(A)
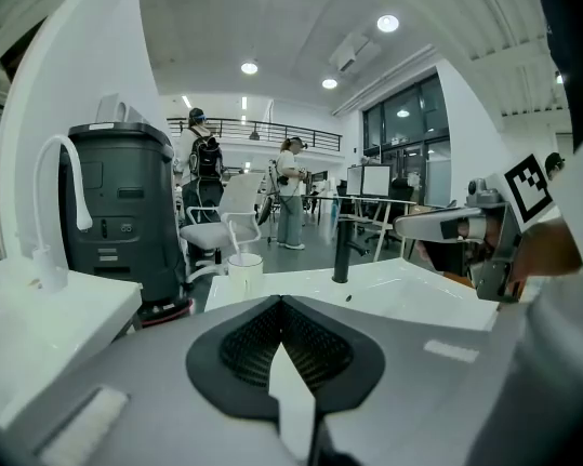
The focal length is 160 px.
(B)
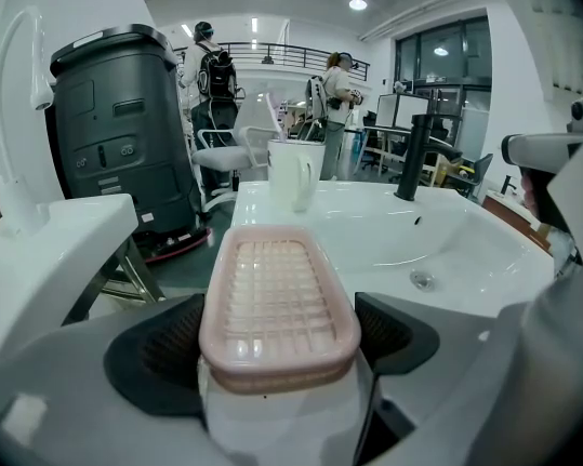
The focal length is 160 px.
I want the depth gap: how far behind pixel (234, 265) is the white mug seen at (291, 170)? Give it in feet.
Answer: 0.2 ft.
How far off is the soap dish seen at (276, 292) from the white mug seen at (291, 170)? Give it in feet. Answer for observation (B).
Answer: 0.5 ft.
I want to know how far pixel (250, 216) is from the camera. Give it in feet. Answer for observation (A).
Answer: 3.6 ft.
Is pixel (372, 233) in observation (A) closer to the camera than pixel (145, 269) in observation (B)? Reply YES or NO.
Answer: NO.
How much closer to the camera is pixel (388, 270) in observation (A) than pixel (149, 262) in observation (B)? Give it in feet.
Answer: 0.4 ft.
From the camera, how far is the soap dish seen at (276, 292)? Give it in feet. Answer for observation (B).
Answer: 0.4 ft.
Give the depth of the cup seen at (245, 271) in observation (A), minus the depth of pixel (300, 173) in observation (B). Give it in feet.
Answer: 0.4 ft.
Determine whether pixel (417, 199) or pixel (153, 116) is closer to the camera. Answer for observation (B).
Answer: Pixel (417, 199).
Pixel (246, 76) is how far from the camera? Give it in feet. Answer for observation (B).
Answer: 12.1 ft.
